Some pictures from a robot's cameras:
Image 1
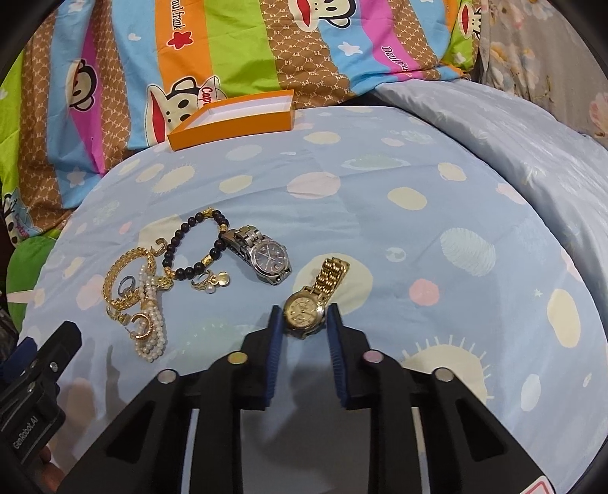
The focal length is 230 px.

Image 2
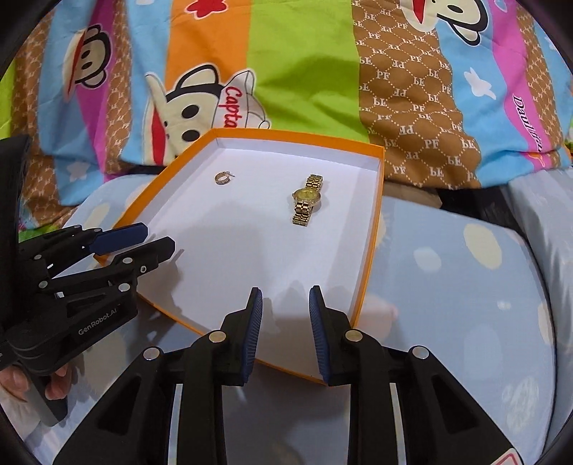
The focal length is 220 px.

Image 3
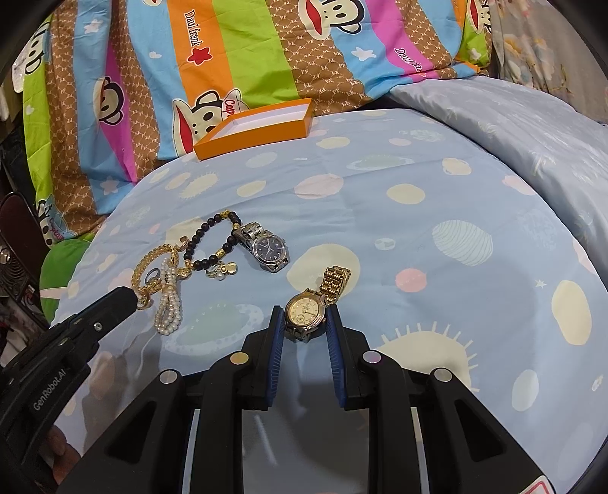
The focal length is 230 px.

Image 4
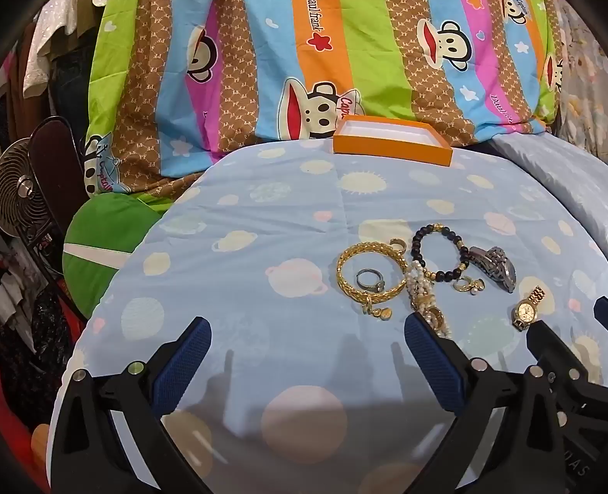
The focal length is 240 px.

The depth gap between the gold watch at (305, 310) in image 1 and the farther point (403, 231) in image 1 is 0.039 metres.
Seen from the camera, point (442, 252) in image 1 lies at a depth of 0.145 metres.
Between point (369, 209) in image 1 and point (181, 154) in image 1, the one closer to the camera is point (369, 209) in image 1.
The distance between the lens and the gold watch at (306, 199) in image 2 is 0.178 metres.
